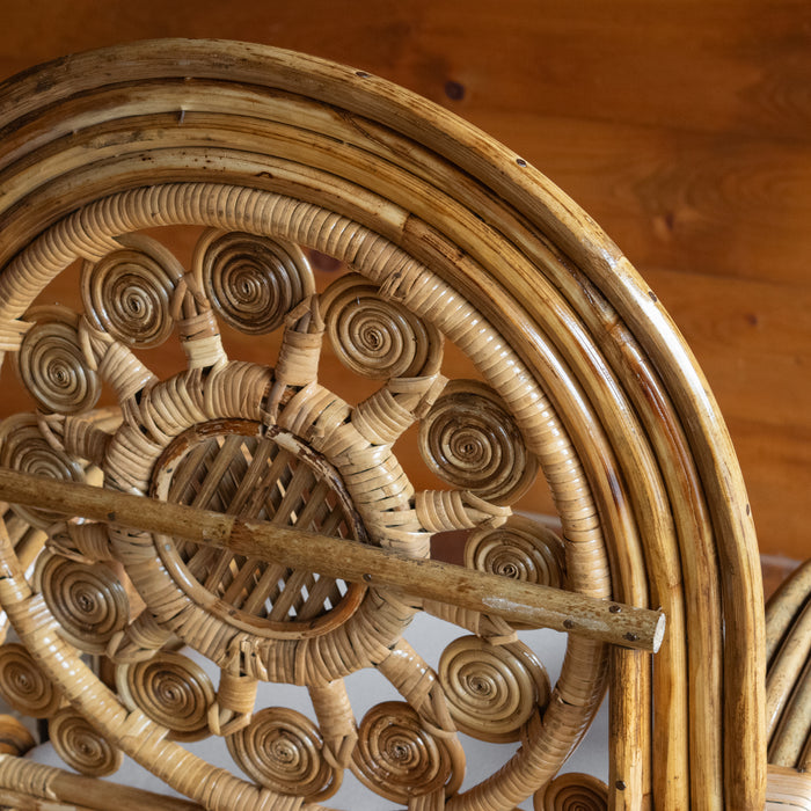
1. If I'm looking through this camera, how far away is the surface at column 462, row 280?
Around 77.1cm.
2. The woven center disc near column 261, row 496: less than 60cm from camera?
No.
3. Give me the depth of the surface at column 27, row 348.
Around 90.7cm.
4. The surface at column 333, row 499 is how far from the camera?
Around 86.8cm.
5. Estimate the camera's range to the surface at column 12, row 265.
Around 88.3cm.
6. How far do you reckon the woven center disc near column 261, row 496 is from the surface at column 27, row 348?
Around 17.1cm.
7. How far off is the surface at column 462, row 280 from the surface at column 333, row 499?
Around 16.9cm.
